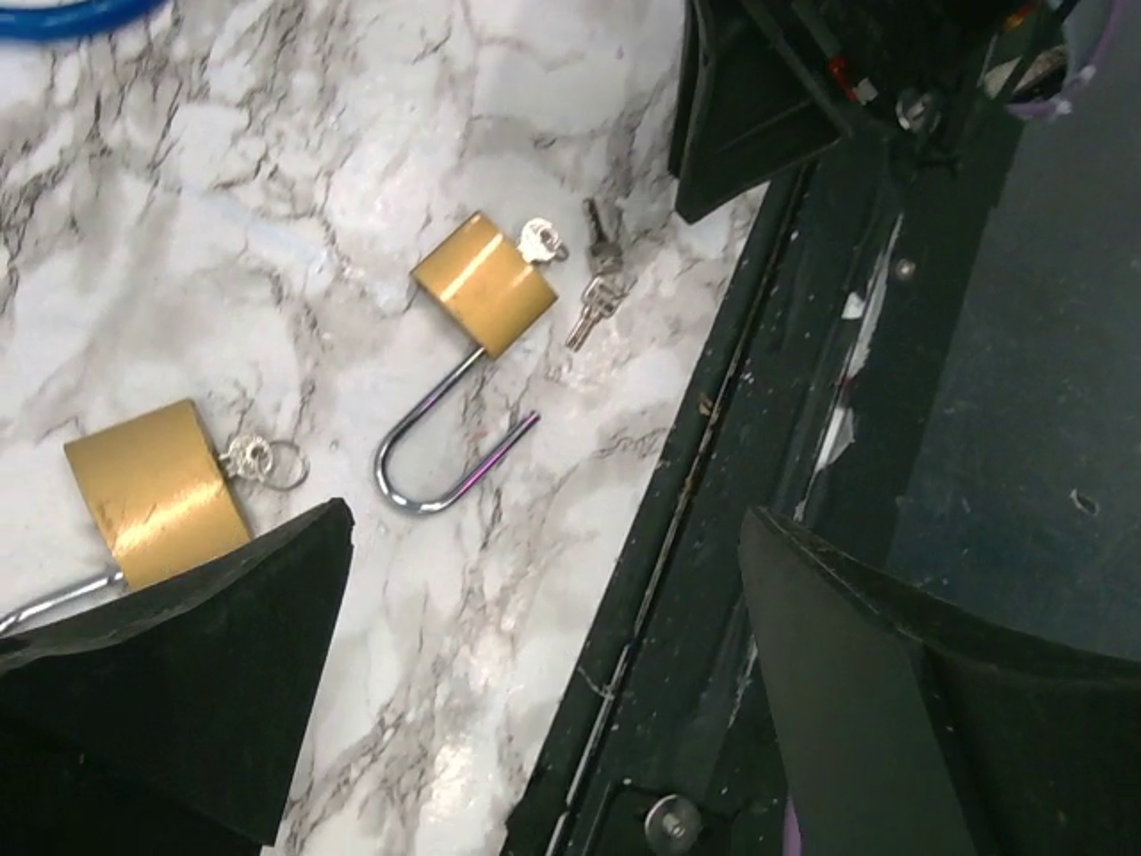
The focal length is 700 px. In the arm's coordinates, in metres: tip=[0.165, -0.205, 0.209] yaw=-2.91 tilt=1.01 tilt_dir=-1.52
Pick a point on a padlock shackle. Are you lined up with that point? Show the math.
Padlock shackle: pixel (441, 503)
Going straight down, the gripper lands at: (454, 520)
Offset right in the image ~ -0.007 m
Offset up in the image ~ 0.008 m
Image right, in the arm's axes = (cos(yaw), sin(yaw)) = (cos(-2.91), sin(-2.91)) = (-0.973, -0.230)
Image up, in the arm's axes = (-sin(yaw), cos(yaw)) = (0.230, -0.973)
Move = offset right * image right + offset up * image up = -0.007 * (-0.973, -0.230) + 0.008 * (0.230, -0.973) = (0.009, -0.006) m
Target = tip + move = (0.165, -0.205) + (0.009, -0.006) = (0.174, -0.211) m
Distance to move = sqrt(0.009**2 + (-0.006)**2) = 0.011 m
Lined up (within 0.02 m)? 0.011 < 0.02, so yes
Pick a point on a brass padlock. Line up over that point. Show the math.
Brass padlock: pixel (482, 275)
Going straight down, the gripper lands at: (454, 520)
Offset right in the image ~ 0.008 m
Offset up in the image ~ 0.114 m
Image right, in the arm's axes = (cos(yaw), sin(yaw)) = (cos(-2.91), sin(-2.91)) = (-0.973, -0.230)
Image up, in the arm's axes = (-sin(yaw), cos(yaw)) = (0.230, -0.973)
Move = offset right * image right + offset up * image up = 0.008 * (-0.973, -0.230) + 0.114 * (0.230, -0.973) = (0.018, -0.113) m
Target = tip + move = (0.165, -0.205) + (0.018, -0.113) = (0.183, -0.318) m
Distance to move = sqrt(0.018**2 + (-0.113)**2) = 0.114 m
Lined up before the move (within 0.02 m)? 0.114 >= 0.02, so no
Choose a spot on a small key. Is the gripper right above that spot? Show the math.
Small key: pixel (541, 245)
Going straight down, the gripper lands at: (454, 520)
Offset right in the image ~ 0.039 m
Offset up in the image ~ 0.136 m
Image right, in the arm's axes = (cos(yaw), sin(yaw)) = (cos(-2.91), sin(-2.91)) = (-0.973, -0.230)
Image up, in the arm's axes = (-sin(yaw), cos(yaw)) = (0.230, -0.973)
Move = offset right * image right + offset up * image up = 0.039 * (-0.973, -0.230) + 0.136 * (0.230, -0.973) = (-0.007, -0.141) m
Target = tip + move = (0.165, -0.205) + (-0.007, -0.141) = (0.158, -0.346) m
Distance to move = sqrt((-0.007)**2 + (-0.141)**2) = 0.141 m
Lined up (within 0.02 m)? 0.141 >= 0.02, so no
